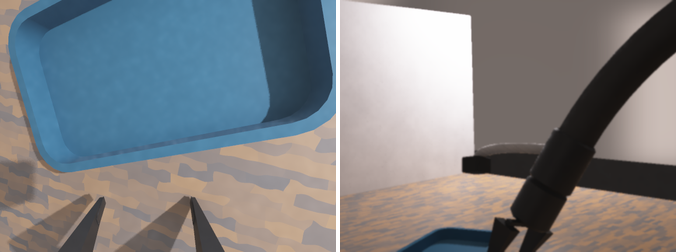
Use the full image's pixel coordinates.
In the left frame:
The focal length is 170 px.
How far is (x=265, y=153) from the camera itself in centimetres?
11.2

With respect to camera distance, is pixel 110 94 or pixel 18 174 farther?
pixel 18 174

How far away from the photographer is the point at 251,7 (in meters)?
0.101

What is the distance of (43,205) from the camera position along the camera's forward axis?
171mm

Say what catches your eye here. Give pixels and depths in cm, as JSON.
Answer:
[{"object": "tray", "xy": [170, 75], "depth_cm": 11.8}]

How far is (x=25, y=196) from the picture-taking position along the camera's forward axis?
176 mm

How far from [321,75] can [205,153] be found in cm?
7.9

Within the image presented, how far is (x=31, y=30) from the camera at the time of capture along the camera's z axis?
13.1cm

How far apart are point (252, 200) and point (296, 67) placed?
0.091m

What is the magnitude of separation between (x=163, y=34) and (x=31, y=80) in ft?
0.365

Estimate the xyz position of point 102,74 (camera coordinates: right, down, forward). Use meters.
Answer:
(-0.051, -0.041, 0.132)

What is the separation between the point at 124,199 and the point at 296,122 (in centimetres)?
13.6

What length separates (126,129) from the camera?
0.133 meters

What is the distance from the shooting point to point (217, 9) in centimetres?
10.6

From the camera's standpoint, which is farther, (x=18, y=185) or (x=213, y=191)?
(x=18, y=185)

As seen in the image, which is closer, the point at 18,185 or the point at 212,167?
the point at 212,167

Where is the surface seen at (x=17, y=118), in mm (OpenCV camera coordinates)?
(-148, -7, 164)

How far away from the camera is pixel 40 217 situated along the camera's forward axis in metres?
0.174
